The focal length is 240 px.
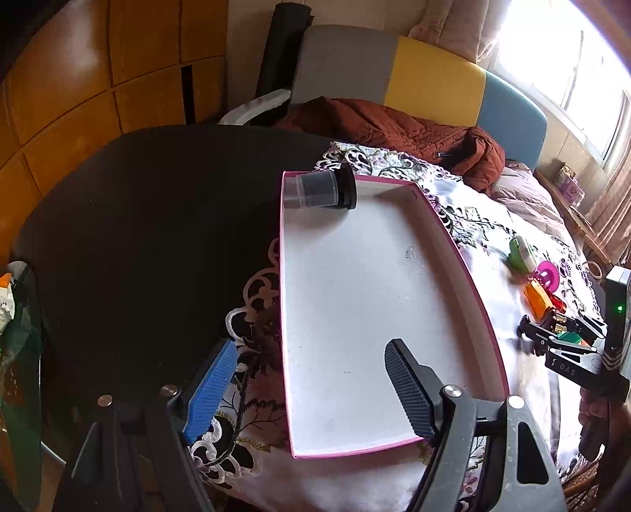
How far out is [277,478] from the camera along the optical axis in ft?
0.416

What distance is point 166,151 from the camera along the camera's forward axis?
38.6 centimetres

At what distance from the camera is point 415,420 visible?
0.071 m

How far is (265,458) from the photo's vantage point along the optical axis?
13.4 centimetres

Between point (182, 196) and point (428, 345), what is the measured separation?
353mm

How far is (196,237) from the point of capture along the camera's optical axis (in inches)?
9.98

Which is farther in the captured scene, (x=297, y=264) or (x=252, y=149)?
(x=252, y=149)

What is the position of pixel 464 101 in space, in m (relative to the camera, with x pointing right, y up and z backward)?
(0.597, 0.675, -0.608)

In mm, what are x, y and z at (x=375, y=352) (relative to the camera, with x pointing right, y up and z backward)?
(54, -65, -191)

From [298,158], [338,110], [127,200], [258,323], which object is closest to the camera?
[258,323]

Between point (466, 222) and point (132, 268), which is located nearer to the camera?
point (132, 268)

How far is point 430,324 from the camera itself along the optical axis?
0.686 ft

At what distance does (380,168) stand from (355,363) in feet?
1.077

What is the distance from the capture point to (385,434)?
0.149 metres

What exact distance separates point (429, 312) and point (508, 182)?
71.2cm

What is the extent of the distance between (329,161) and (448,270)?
260mm

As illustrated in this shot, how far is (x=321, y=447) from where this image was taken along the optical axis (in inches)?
5.59

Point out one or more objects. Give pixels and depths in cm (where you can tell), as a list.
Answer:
- black-capped canister (322, 191): 26.2 cm
- massager (555, 318)
- pink-walled white tray (355, 295): 22.2 cm
- rust jacket (394, 130): 61.3 cm
